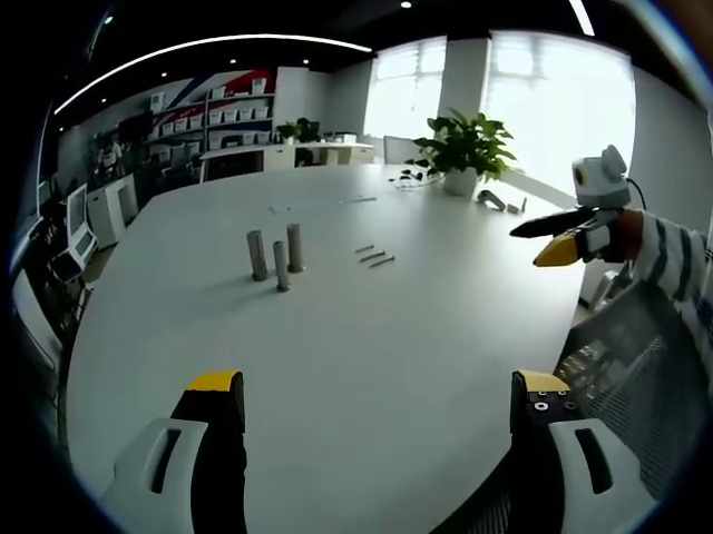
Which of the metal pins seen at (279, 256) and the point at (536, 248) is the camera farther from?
point at (536, 248)
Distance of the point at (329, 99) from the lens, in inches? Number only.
177
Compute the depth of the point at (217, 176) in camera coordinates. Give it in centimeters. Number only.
365
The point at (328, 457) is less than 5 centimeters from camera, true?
No
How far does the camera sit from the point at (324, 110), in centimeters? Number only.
466
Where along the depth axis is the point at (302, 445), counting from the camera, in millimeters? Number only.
133
